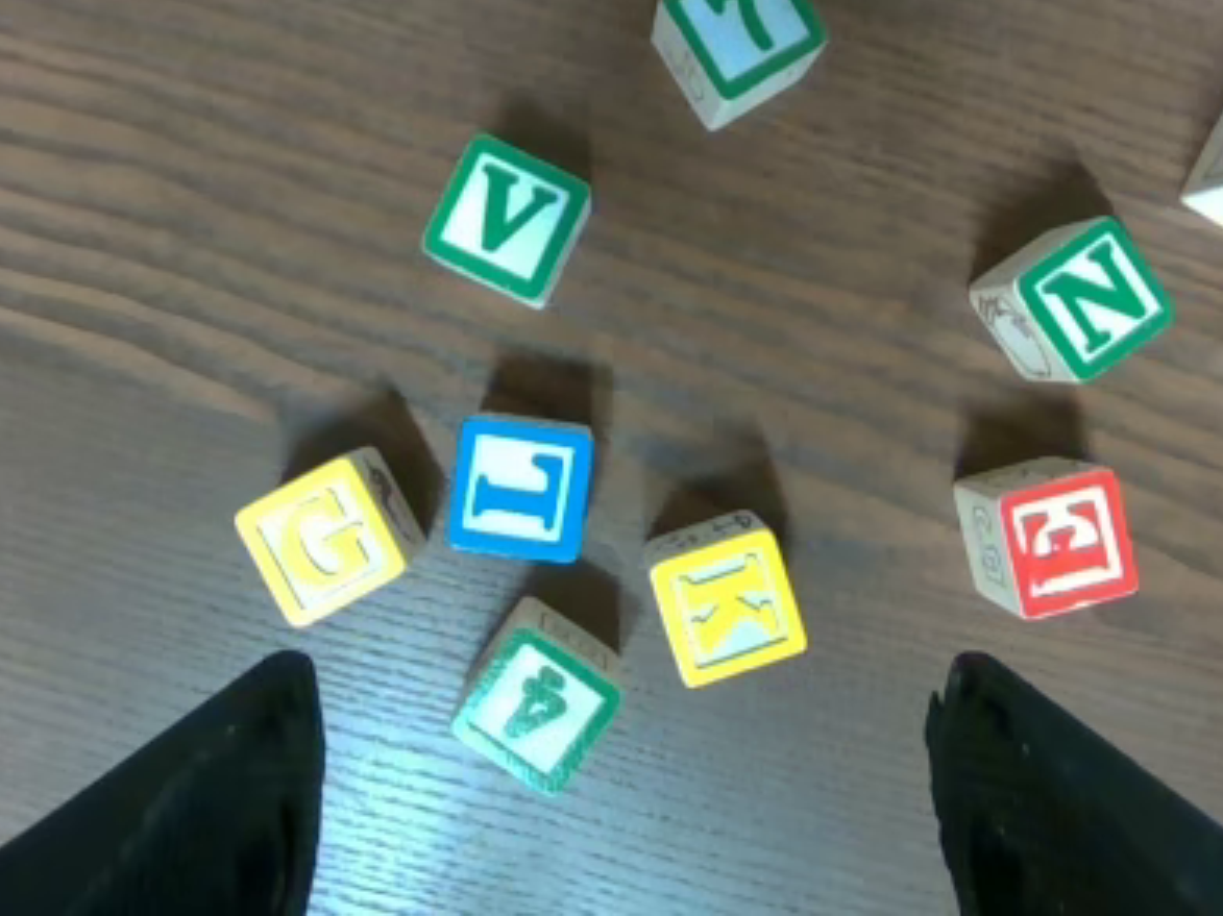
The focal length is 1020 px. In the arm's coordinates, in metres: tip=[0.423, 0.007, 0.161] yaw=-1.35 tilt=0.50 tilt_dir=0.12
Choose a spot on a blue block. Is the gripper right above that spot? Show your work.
Blue block: at (520, 498)
Spot straight below the gripper: (582, 526)
Gap right in the image ≈ -0.014 m
Gap up in the image ≈ 0.006 m
Image right, in the arm's axes = (cos(yaw), sin(yaw)) = (cos(-1.35), sin(-1.35)) = (0.219, -0.976)
Image up, in the arm's axes = (-sin(yaw), cos(yaw)) = (0.976, 0.219)
Move = gap right · image right + gap up · image up = -0.014 · (0.219, -0.976) + 0.006 · (0.976, 0.219) = (0.003, 0.015) m
Goal = tip + move = (0.423, 0.007) + (0.003, 0.015) = (0.426, 0.022) m
Length of the move = √(0.003² + 0.015²) = 0.015 m
Lined up (within 0.02 m)? 0.015 < 0.02, so yes
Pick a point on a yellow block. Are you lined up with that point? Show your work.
Yellow block: at (720, 586)
Spot straight below the gripper: (582, 526)
Gap right in the image ≈ 0.032 m
Gap up in the image ≈ -0.013 m
Image right, in the arm's axes = (cos(yaw), sin(yaw)) = (cos(-1.35), sin(-1.35)) = (0.219, -0.976)
Image up, in the arm's axes = (-sin(yaw), cos(yaw)) = (0.976, 0.219)
Move = gap right · image right + gap up · image up = 0.032 · (0.219, -0.976) + (-0.013) · (0.976, 0.219) = (-0.006, -0.034) m
Goal = tip + move = (0.423, 0.007) + (-0.006, -0.034) = (0.417, -0.027) m
Length of the move = √((-0.006)² + (-0.034)²) = 0.035 m
Lined up (within 0.02 m)? 0.035 ≥ 0.02, so no
